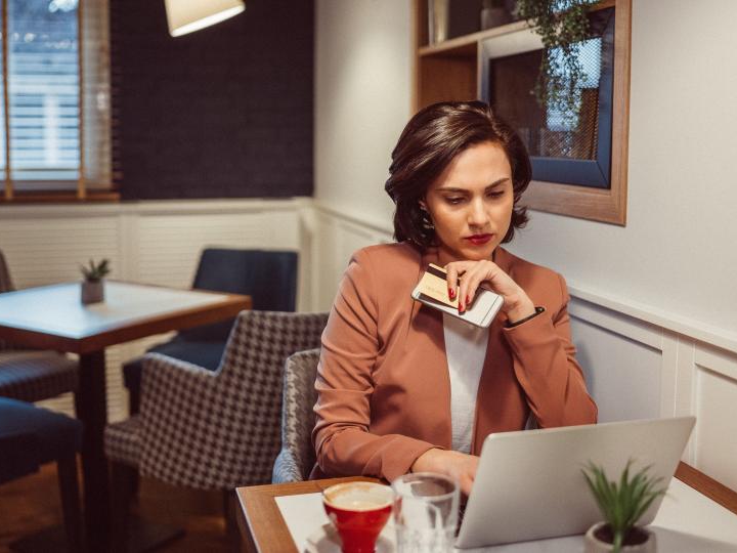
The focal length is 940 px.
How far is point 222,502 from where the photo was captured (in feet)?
12.4

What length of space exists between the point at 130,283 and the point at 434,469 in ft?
8.83

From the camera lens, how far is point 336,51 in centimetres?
461

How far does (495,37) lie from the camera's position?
2.60m

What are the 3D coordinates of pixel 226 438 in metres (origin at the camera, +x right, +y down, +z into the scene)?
(-0.41, 0.47, 2.69)

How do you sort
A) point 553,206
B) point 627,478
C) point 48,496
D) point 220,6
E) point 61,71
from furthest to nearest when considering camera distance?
point 61,71 > point 48,496 > point 220,6 > point 553,206 > point 627,478

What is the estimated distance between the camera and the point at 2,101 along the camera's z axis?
4522 millimetres

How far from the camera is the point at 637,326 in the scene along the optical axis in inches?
79.7

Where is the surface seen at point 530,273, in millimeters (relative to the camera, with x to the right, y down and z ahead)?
(324, -5, 1881)

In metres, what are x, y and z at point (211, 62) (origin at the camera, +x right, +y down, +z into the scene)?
(-0.82, -1.11, 4.88)

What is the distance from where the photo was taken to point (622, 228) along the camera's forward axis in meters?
2.06

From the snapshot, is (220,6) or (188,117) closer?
(220,6)

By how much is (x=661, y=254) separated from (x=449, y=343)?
0.48 meters

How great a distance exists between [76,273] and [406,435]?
3.37 metres

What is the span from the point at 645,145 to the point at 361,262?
64 centimetres

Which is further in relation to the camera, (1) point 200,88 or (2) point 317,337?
(1) point 200,88

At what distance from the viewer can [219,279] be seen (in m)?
4.31

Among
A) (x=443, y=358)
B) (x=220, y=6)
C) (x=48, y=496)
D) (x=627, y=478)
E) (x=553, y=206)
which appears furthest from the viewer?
(x=48, y=496)

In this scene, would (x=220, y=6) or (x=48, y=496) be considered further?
(x=48, y=496)

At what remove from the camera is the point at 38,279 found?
15.4 ft

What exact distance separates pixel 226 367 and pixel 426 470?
48.0 inches

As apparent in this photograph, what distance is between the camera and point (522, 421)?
71.2 inches

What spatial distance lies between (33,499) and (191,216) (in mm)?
1728
